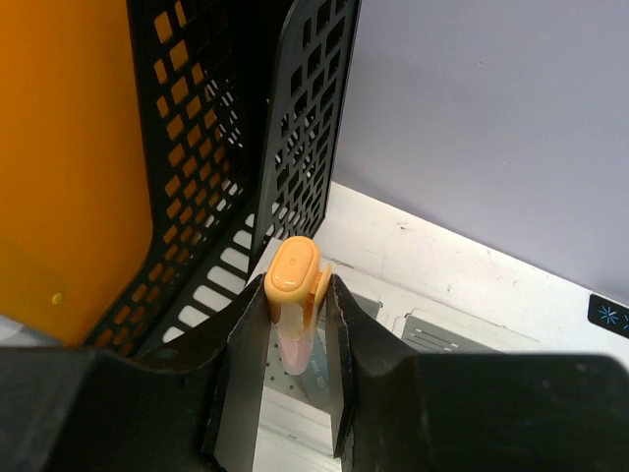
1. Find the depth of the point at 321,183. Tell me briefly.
Depth: 34.2 centimetres.
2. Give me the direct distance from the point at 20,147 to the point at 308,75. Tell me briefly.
The distance is about 15.0 centimetres.
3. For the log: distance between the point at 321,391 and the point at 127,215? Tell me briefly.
Somewhere around 18.6 centimetres.
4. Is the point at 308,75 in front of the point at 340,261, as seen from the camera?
yep
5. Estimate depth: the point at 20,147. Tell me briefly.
The depth is 18.9 centimetres.
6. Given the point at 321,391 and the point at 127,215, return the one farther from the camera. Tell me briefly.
The point at 127,215 is further.
